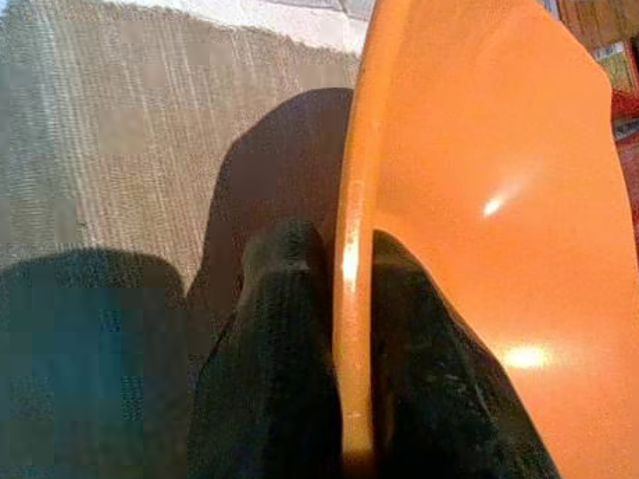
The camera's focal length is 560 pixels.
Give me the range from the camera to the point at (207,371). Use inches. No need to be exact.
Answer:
3 inches.
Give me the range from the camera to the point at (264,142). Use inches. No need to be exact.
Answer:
5 inches.
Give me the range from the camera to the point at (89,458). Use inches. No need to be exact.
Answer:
4 inches.
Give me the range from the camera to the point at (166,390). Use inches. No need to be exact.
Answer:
4 inches.
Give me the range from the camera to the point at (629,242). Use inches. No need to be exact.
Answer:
9 inches.
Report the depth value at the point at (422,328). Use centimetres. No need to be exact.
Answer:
7 centimetres.
